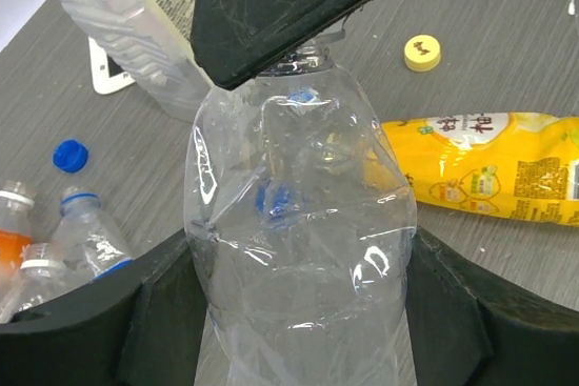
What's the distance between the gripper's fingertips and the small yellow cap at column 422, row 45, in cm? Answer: 28.3
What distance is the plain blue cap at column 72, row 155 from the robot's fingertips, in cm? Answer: 36.4
